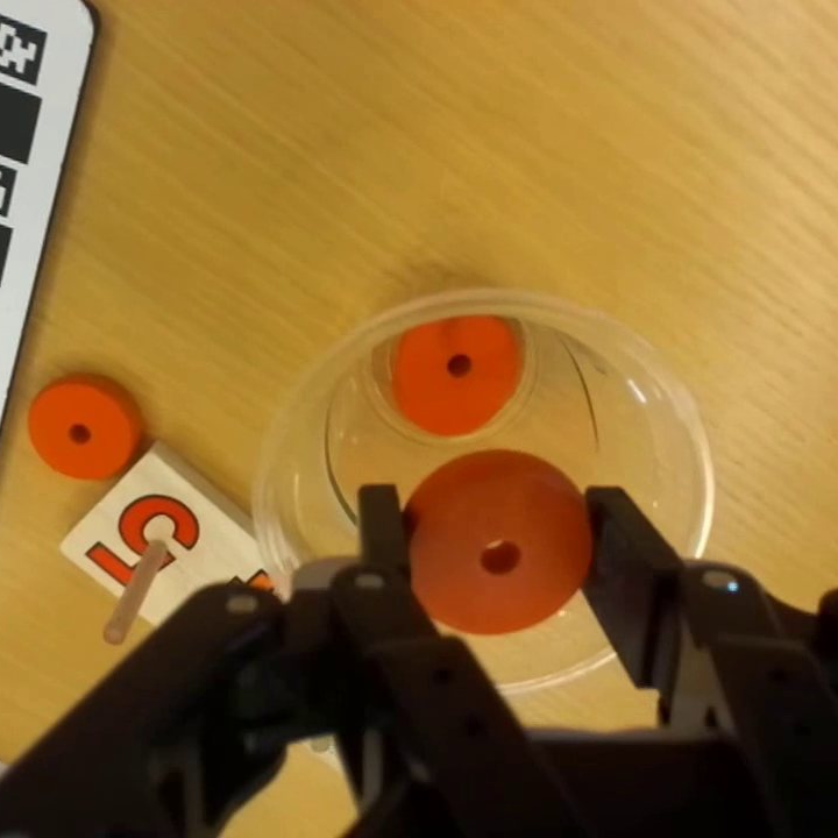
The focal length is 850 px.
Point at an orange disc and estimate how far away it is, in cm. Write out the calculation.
Position in the image: (85, 414)
Edge pixels: (29, 427), (142, 427)
Apparent span = 142 − 29 = 113 px
True span ≈ 3.8 cm
Depth = focal length × true span / apparent span = 850 × 3.8 / 113 = 28.6 cm
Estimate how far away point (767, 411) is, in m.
0.279
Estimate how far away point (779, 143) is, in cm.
24.8
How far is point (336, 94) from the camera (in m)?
0.250
